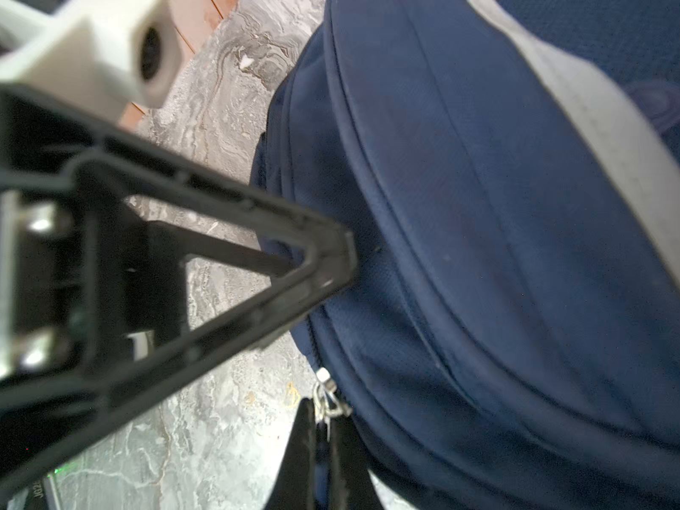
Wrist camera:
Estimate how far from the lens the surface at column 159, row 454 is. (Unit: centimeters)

approx. 21.5 cm

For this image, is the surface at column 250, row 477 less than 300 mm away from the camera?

yes

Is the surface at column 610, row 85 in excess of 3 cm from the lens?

yes

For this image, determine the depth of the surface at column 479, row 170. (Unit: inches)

approx. 3.1 in

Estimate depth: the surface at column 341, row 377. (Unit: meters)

approx. 0.109 m

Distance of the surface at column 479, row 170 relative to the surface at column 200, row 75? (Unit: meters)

approx. 0.400 m

